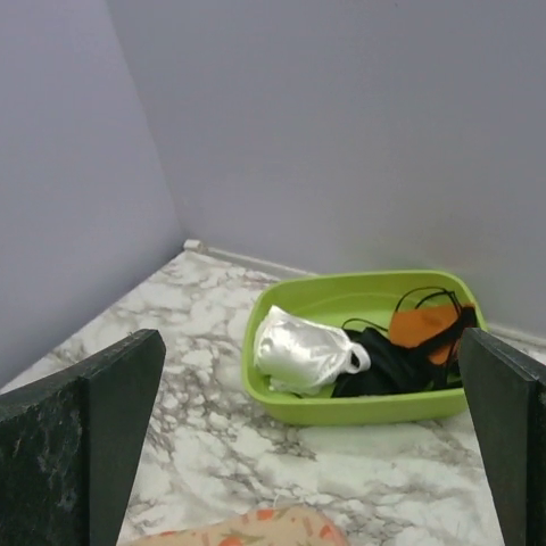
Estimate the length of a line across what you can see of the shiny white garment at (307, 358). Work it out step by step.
Real span ≈ 14.7 cm
Endpoints: (255, 341), (345, 372)
Span in pixels = sqrt((345 - 255)^2 + (372 - 341)^2) = 95 px
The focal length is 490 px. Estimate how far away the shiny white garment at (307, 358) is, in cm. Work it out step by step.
Depth = focal length * real span / span in pixels = 490 * 14.7 / 95 = 75.8 cm
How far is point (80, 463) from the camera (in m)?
0.099
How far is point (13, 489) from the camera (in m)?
0.078
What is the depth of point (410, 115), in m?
0.716
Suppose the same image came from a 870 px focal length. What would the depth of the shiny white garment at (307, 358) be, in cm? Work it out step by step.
Depth = focal length * real span / span in pixels = 870 * 14.7 / 95 = 134.6 cm
